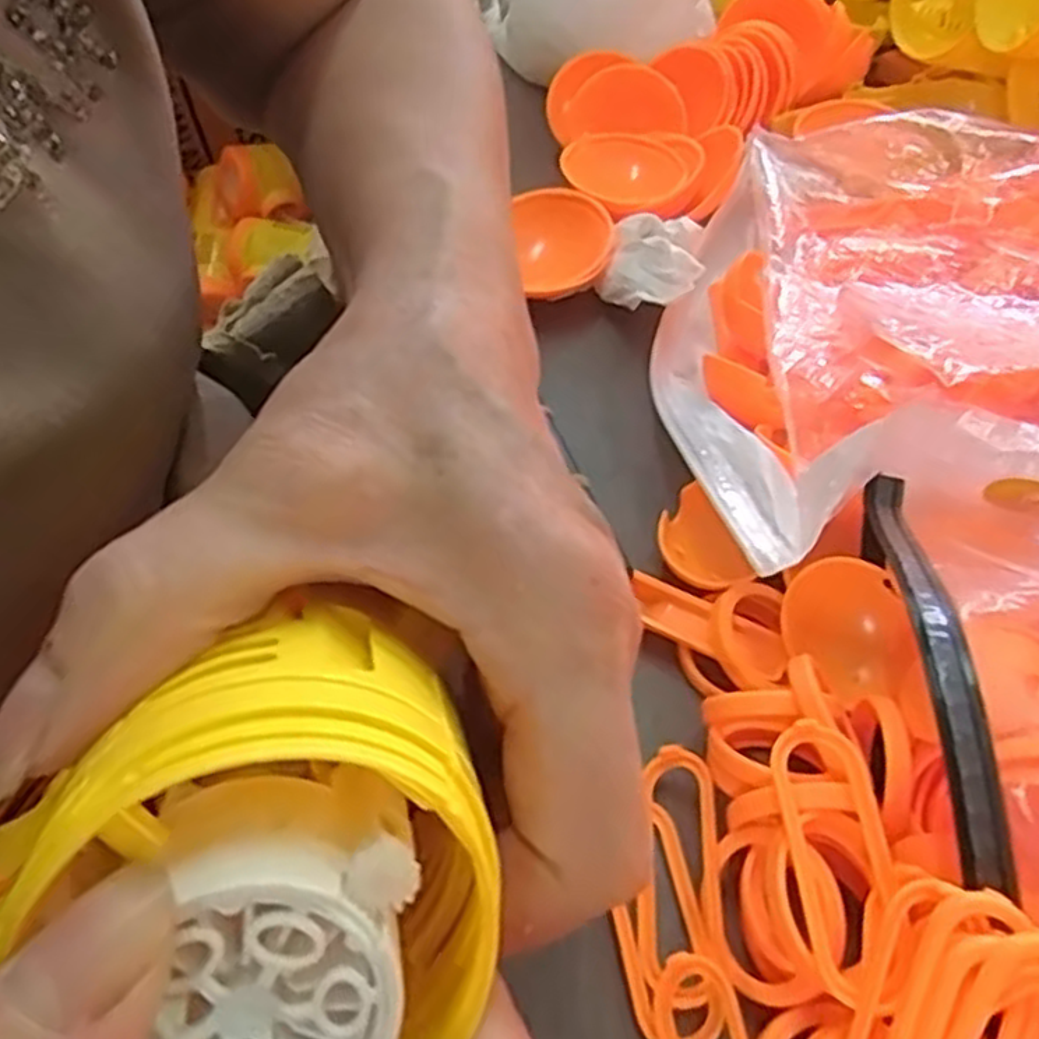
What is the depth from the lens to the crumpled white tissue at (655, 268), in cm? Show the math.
Edges: (602, 271), (702, 271)
Physical size parallel to the image plane ~ 3.9 cm
Size in the image = 702 - 602 = 100 px
Focal length ~ 910 px
Depth = focal length * physical size / size in the image = 910 * 3.9 / 100 = 35.5 cm
